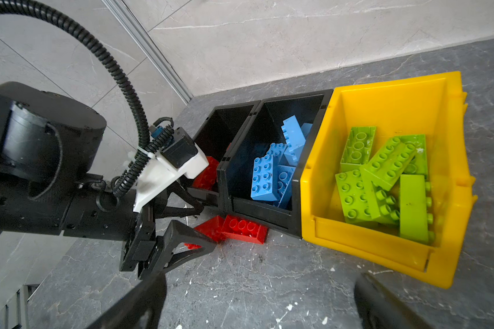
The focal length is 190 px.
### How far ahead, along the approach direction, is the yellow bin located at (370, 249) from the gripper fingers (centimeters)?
6.4 centimeters in the pointing direction.

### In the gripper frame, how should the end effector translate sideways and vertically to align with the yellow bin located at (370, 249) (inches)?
It's 4.0 inches to the right and 2.1 inches down in the gripper's frame.

